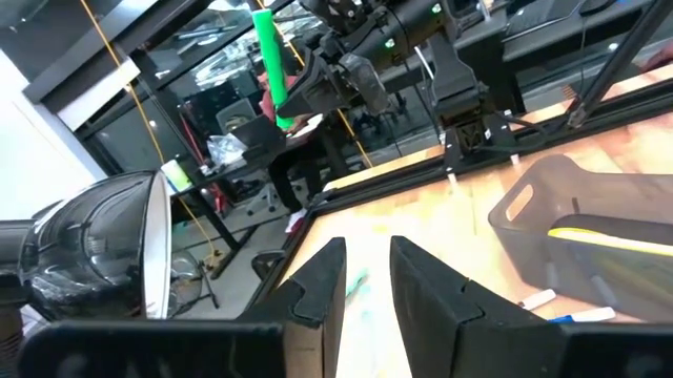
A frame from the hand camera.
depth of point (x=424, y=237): 51 centimeters
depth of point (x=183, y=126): 393 centimeters
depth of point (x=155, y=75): 364 centimeters
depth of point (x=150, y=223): 22 centimeters
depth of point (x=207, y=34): 342 centimeters
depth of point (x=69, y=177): 397 centimeters
